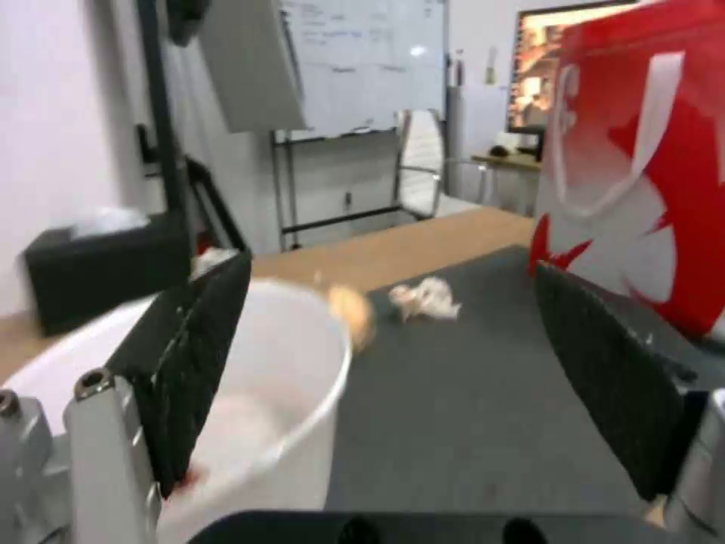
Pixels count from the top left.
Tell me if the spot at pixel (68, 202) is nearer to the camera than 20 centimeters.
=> No
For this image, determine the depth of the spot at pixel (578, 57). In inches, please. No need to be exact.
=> 17 inches
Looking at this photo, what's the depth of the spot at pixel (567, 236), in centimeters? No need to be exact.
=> 53 centimeters
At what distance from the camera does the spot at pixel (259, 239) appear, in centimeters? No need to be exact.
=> 295 centimeters
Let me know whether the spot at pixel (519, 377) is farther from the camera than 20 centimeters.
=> Yes
